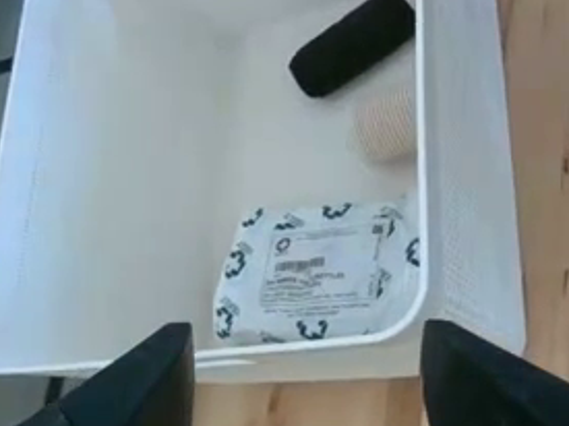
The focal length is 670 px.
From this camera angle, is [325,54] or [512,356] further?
[325,54]

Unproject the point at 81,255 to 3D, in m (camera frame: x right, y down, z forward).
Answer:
(-0.146, 0.031, 0.473)

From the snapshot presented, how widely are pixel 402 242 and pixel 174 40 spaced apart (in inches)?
11.32

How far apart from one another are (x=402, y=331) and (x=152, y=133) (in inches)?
14.00

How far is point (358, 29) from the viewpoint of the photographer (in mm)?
555

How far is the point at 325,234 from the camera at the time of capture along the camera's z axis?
1.615ft

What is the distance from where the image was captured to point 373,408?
48.4 centimetres

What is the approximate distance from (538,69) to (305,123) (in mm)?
191

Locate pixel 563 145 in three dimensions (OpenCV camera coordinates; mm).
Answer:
(188, -45, 462)

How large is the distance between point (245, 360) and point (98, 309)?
0.175 meters

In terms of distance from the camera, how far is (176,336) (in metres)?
0.097

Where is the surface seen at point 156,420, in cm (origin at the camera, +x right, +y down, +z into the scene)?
(-1.5, 2.4, 7.7)

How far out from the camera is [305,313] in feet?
1.529

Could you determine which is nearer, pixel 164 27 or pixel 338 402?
pixel 338 402

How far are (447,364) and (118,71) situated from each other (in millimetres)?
488

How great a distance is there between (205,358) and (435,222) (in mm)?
129

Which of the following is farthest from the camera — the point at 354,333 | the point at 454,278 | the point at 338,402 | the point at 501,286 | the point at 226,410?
the point at 226,410

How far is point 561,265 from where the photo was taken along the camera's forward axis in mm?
438

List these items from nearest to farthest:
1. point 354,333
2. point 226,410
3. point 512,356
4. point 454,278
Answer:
point 512,356, point 454,278, point 354,333, point 226,410

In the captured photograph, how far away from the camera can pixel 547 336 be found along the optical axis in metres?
0.430

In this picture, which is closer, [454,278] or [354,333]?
[454,278]

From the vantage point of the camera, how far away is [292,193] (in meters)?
0.564

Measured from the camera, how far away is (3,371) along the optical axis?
1.214 feet
